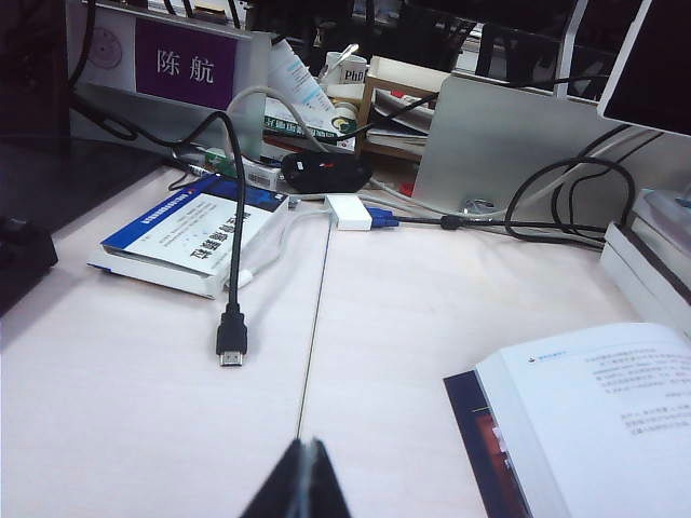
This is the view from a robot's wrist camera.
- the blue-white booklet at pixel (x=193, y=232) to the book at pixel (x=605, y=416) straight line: 13 inches
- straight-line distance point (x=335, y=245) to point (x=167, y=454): 11 inches
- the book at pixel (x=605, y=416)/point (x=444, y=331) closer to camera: the book at pixel (x=605, y=416)
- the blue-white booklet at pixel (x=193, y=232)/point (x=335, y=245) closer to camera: the blue-white booklet at pixel (x=193, y=232)
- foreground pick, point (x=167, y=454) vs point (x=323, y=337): point (x=167, y=454)
